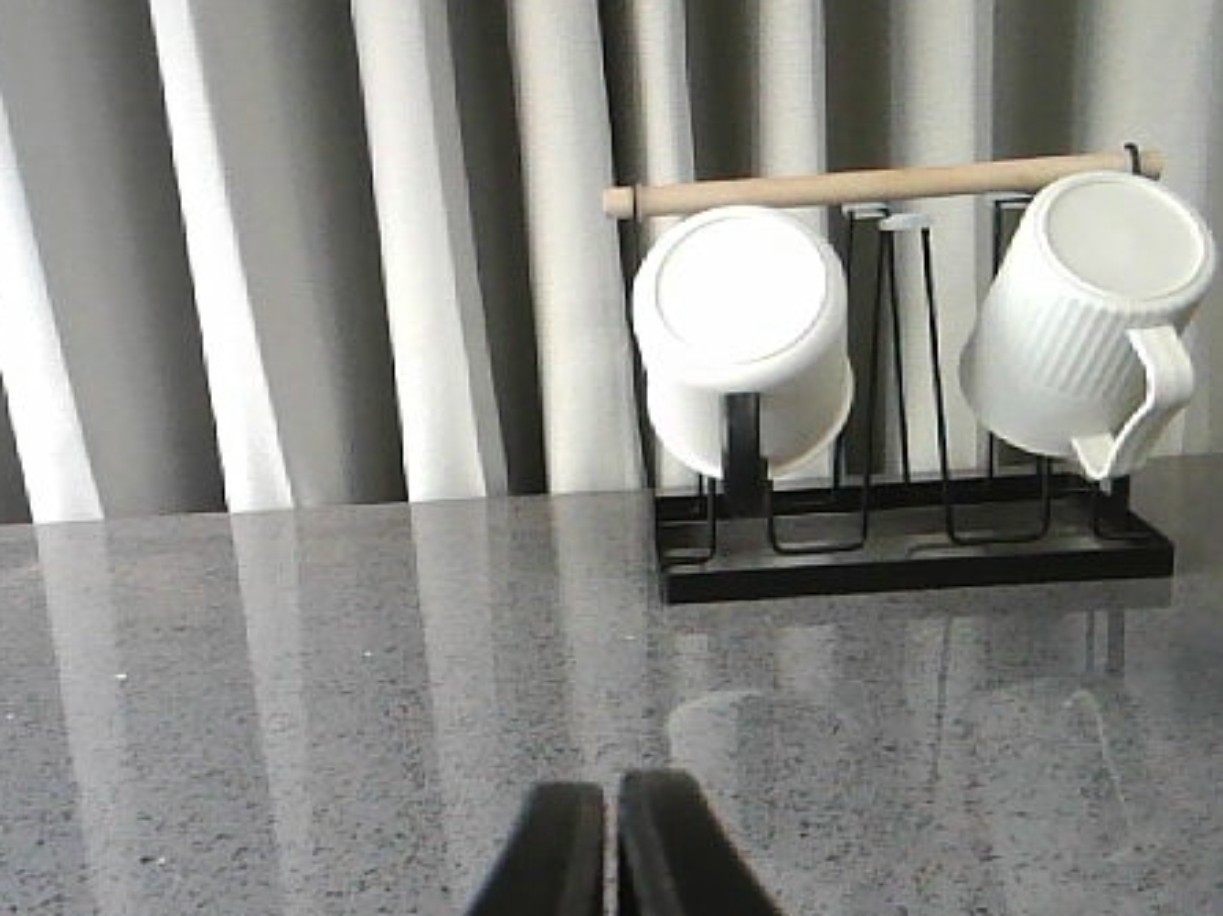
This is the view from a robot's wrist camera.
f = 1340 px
Query: How much is the distance from the black rack seen at (x=1021, y=516) to the white mug seen at (x=1076, y=366)? No need to be exact. Don't use digits.
Result: Thirteen centimetres.
Query: Which one's further back, the black rack or the white mug seen at (x=1076, y=366)?
Result: The black rack.
Query: Set the gripper width for the white mug seen at (x=1076, y=366): how wide is it? No need to be exact. Don't use digits.
Result: Eight centimetres.
Query: Estimate the actual length of the white mug seen at (x=1076, y=366). No need to be exact. Don't use digits.
Result: Twelve centimetres.
